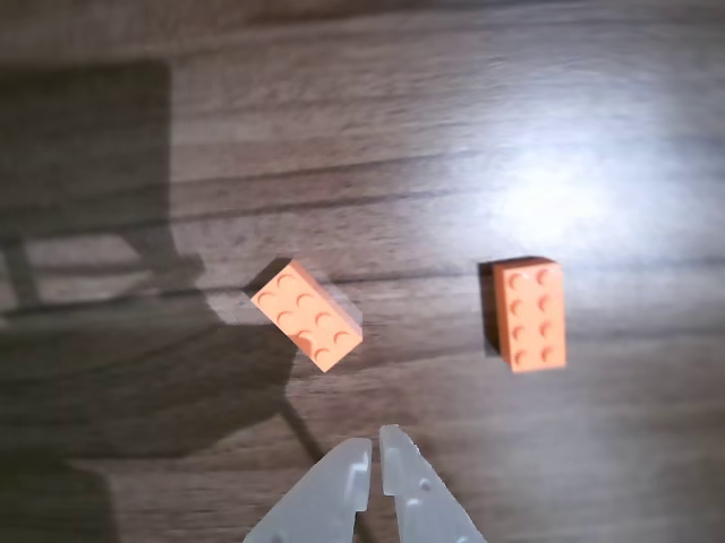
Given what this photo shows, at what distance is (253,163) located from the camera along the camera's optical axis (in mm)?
115

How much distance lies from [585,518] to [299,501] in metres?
0.134

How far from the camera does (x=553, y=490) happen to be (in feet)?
0.473

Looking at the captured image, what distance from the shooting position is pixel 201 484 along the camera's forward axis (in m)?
0.141

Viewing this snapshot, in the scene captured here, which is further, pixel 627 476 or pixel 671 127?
pixel 627 476

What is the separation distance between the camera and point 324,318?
0.114m

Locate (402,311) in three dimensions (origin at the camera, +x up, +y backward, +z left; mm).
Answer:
(-5, -125, -23)

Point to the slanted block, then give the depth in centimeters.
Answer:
(306,315), 11.5 centimeters

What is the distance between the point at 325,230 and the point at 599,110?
0.276 ft

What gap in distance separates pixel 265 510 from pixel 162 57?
0.152m

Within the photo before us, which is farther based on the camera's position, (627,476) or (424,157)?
(627,476)

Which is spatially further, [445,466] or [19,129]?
[445,466]

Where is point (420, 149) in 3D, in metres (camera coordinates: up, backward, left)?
(0.042, -0.113, -0.026)

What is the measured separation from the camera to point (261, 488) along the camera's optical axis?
0.467 feet

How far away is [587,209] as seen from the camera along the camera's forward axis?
11.7cm

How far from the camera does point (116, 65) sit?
11.0 cm

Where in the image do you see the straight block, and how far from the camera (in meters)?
[528,312], 0.113 meters

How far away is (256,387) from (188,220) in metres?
0.058

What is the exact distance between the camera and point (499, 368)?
13.0cm
